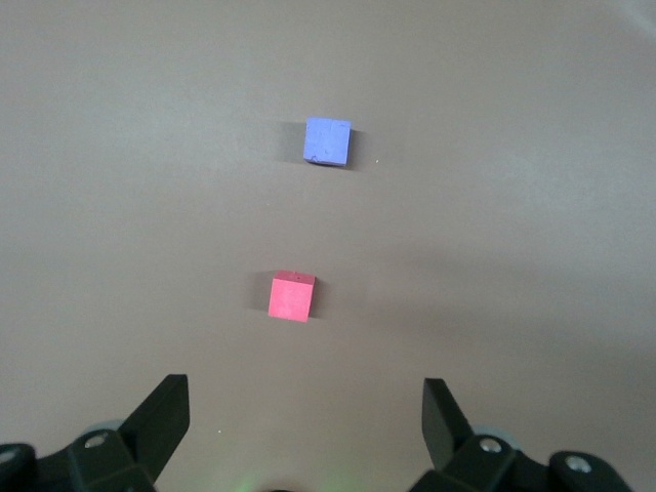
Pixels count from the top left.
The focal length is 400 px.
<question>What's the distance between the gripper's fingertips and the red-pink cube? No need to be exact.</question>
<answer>430 millimeters.</answer>
